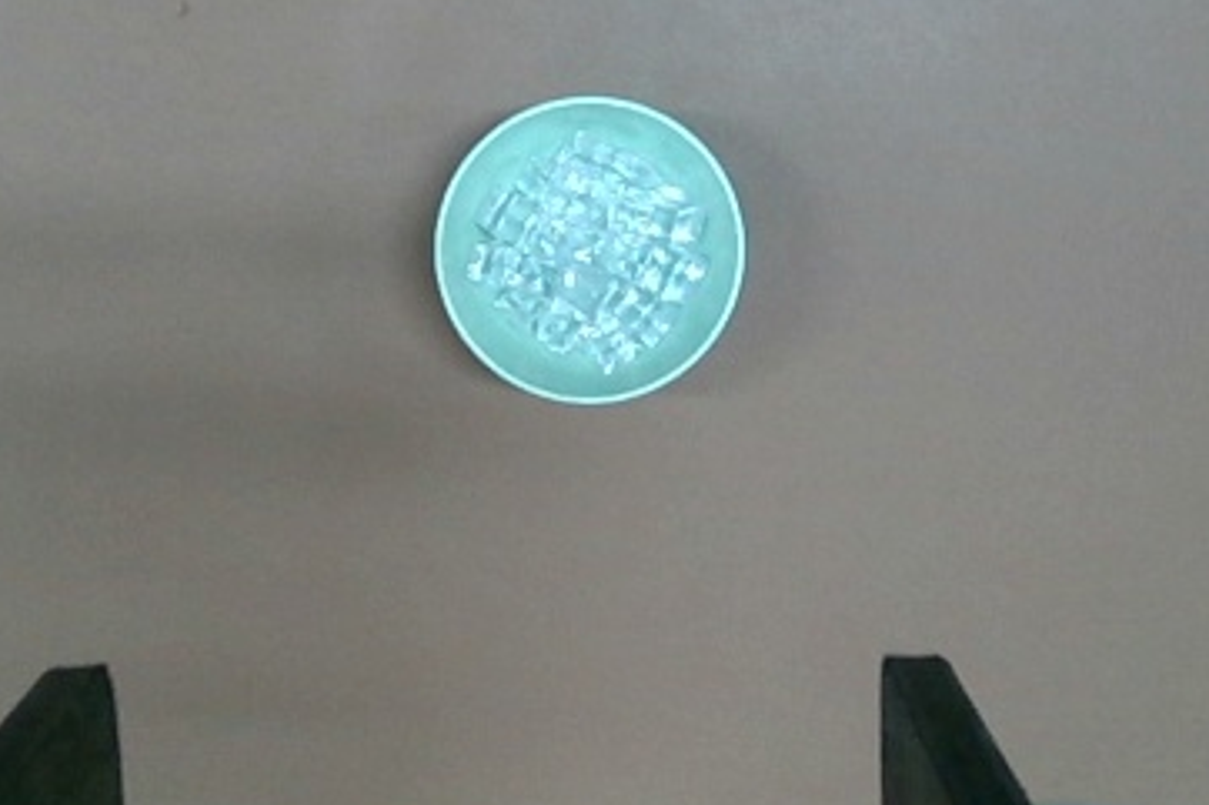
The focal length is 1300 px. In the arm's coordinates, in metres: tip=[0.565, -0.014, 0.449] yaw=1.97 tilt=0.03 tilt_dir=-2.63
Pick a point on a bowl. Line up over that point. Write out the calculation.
Bowl: pixel (475, 282)
Going straight down, the gripper lands at: (556, 261)
Gap right in the picture ≈ -0.037 m
Gap up in the picture ≈ -0.008 m
Picture right, in the arm's axes = (cos(yaw), sin(yaw)) = (cos(1.97), sin(1.97)) = (-0.389, 0.921)
Picture up, in the arm's axes = (-sin(yaw), cos(yaw)) = (-0.921, -0.389)
Move = gap right × picture right + gap up × picture up = -0.037 × (-0.389, 0.921) + (-0.008) × (-0.921, -0.389) = (0.022, -0.031) m
Goal = tip + move = (0.565, -0.014) + (0.022, -0.031) = (0.587, -0.045) m
Length of the move = √(0.022² + (-0.031)²) = 0.038 m
Lined up before moving (within 0.02 m)? 0.038 ≥ 0.02, so no
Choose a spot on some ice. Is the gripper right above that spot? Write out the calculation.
Ice: pixel (596, 238)
Going straight down, the gripper lands at: (556, 261)
Gap right in the picture ≈ 0.018 m
Gap up in the picture ≈ 0.010 m
Picture right, in the arm's axes = (cos(yaw), sin(yaw)) = (cos(1.97), sin(1.97)) = (-0.389, 0.921)
Picture up, in the arm's axes = (-sin(yaw), cos(yaw)) = (-0.921, -0.389)
Move = gap right × picture right + gap up × picture up = 0.018 × (-0.389, 0.921) + 0.010 × (-0.921, -0.389) = (-0.016, 0.013) m
Goal = tip + move = (0.565, -0.014) + (-0.016, 0.013) = (0.549, -0.001) m
Length of the move = √((-0.016)² + 0.013²) = 0.021 m
Lined up (within 0.02 m)? 0.021 ≥ 0.02, so no
